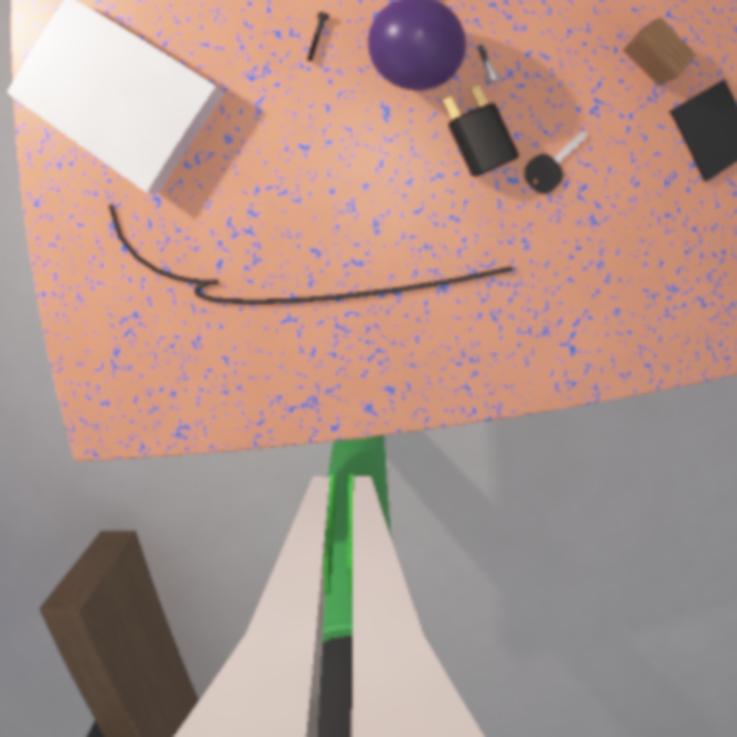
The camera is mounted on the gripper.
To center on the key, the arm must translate right.
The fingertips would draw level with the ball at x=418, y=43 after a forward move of 9.4in.
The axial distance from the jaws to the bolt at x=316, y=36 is 11.9in.
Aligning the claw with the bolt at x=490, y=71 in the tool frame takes 3.9in right and 6.1in up.
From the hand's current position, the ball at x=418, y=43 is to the right.
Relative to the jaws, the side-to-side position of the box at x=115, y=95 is 6.7in left.
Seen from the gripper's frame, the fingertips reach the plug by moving 3.5in right, 4.1in up and 10.9in forward.
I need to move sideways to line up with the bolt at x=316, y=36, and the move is 1.0in left.
